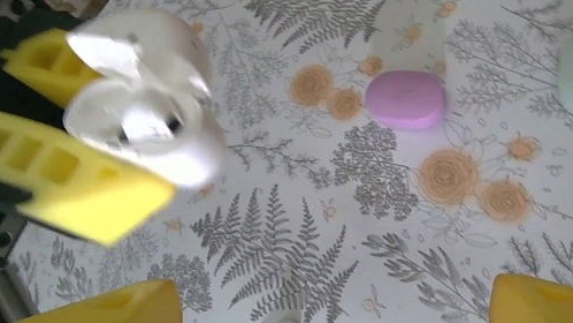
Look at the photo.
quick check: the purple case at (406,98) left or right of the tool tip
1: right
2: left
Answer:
1
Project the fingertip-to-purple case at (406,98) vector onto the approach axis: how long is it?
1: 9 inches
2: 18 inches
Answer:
1
